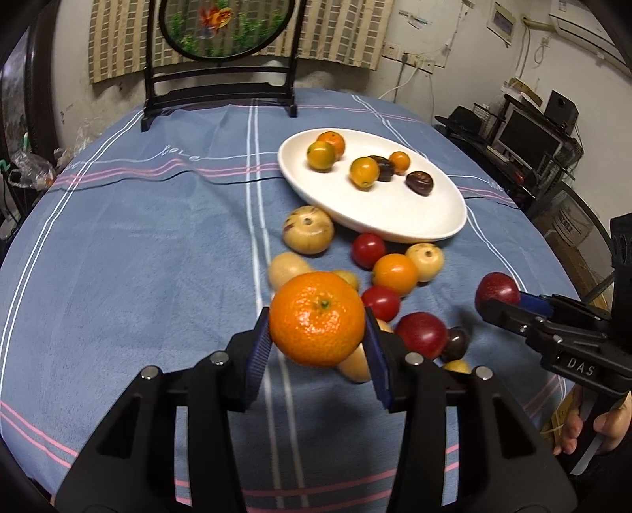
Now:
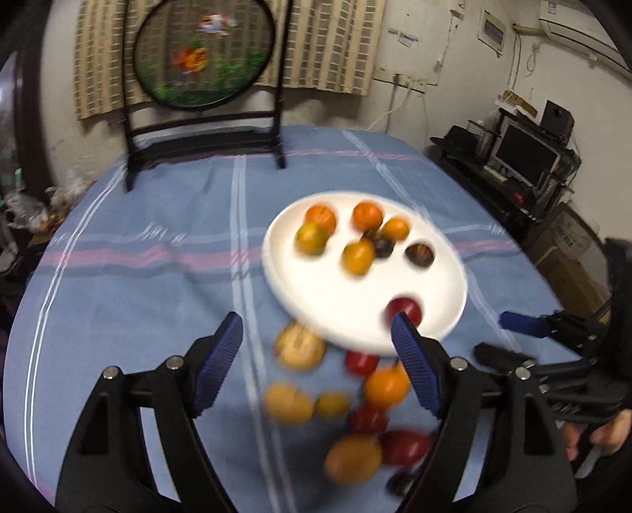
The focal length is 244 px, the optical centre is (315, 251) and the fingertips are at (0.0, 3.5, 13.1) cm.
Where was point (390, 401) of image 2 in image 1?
[400, 282]
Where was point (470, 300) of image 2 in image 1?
[469, 223]
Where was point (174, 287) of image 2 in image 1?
[190, 183]
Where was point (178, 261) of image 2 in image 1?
[195, 169]
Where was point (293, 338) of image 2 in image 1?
[303, 215]
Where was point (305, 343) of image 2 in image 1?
[316, 220]
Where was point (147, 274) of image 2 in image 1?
[164, 178]
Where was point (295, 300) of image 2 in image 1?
[306, 191]
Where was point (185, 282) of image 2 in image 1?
[201, 181]
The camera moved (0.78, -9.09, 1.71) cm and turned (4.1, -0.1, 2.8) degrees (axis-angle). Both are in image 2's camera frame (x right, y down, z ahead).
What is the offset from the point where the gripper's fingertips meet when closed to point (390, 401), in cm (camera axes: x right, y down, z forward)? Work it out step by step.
Match in image 1: (400, 282)
Lens distortion: too large to triangulate
Depth ≈ 16.7 cm
Right of the camera ≈ 6.2 cm
Down from the camera ≈ 12.5 cm
From the fingertips = (right, down, depth) - fingertips = (6.2, 12.5, 16.7) - (0.0, 3.5, 13.1) = (6.2, 9.0, 3.6) cm
Would closing now pinch that exact spot? no
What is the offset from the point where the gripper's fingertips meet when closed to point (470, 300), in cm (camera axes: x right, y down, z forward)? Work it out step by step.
Match in image 1: (469, 223)
Lens distortion: too large to triangulate
Depth ≈ 28.1 cm
Right of the camera ≈ 21.2 cm
Down from the camera ≈ 6.7 cm
From the fingertips = (right, down, depth) - fingertips = (21.2, 6.7, 28.1) - (0.0, 3.5, 13.1) = (21.2, 3.2, 15.0) cm
Would closing now pinch that exact spot? no
